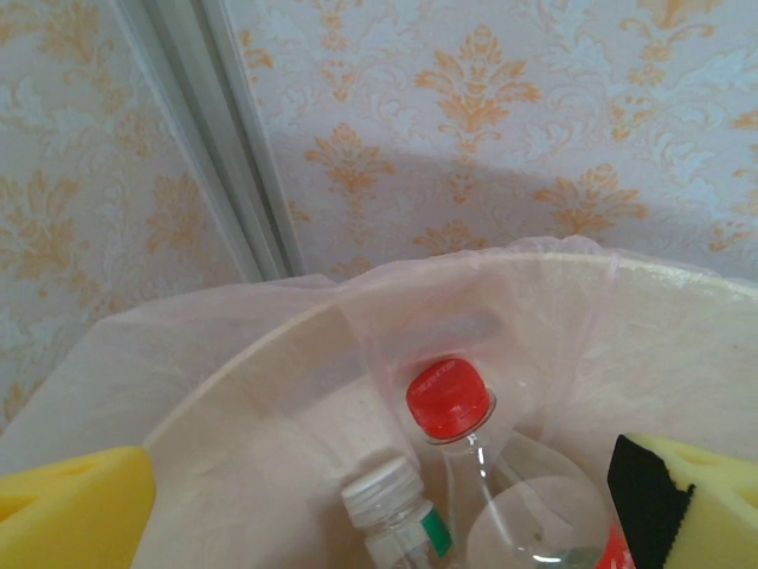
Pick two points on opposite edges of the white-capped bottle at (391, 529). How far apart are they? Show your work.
True span ~ 3.8 cm
Endpoints: (366, 543), (434, 507)
Apparent span = sqrt((434 - 366)**2 + (543 - 507)**2) = 77 px
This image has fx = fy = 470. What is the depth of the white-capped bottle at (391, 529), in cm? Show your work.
Depth = focal length * true span / apparent span = 470 * 3.8 / 77 = 23.2 cm
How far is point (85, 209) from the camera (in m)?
0.217
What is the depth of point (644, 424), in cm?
18.8
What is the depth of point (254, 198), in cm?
31.3
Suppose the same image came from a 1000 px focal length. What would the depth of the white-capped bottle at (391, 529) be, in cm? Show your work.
Depth = focal length * true span / apparent span = 1000 * 3.8 / 77 = 49.4 cm
